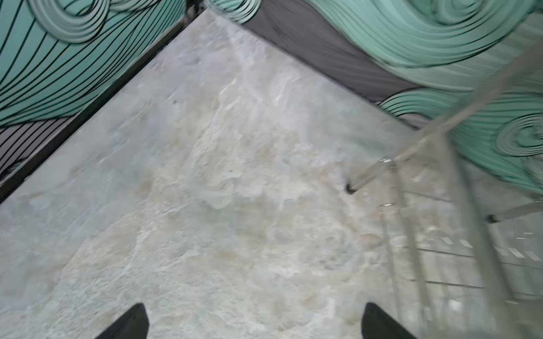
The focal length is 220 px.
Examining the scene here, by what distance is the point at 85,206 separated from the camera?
220 mm

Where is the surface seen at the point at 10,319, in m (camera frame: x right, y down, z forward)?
(-0.218, 0.117, 0.162)

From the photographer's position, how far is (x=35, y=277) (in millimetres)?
179

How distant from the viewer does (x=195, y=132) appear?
1.013 ft

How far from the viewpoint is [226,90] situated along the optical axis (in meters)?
0.37

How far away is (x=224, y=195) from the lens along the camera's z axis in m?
0.28

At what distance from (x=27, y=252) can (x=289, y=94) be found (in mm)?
398

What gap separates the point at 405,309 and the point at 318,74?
1.331 ft

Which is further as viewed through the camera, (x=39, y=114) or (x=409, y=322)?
(x=409, y=322)

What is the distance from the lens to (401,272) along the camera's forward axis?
326mm

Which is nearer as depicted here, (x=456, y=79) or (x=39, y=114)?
(x=39, y=114)

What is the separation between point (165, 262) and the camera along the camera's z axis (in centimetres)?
22.2

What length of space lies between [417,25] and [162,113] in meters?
0.45

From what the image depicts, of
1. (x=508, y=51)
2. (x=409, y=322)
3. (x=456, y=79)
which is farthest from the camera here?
(x=456, y=79)

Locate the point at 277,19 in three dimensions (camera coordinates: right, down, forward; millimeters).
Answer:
(10, -281, 471)

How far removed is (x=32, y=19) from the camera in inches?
8.54

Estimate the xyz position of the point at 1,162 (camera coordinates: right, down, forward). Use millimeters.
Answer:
(-304, -7, 228)

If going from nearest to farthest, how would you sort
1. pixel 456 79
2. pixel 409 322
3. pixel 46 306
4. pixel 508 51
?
pixel 46 306, pixel 409 322, pixel 508 51, pixel 456 79

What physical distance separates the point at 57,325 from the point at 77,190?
0.12 m

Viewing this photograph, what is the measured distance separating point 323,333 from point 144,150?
29.5 cm

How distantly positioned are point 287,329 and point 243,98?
0.31 metres

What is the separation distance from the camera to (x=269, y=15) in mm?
472

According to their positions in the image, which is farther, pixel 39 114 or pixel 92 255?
pixel 39 114
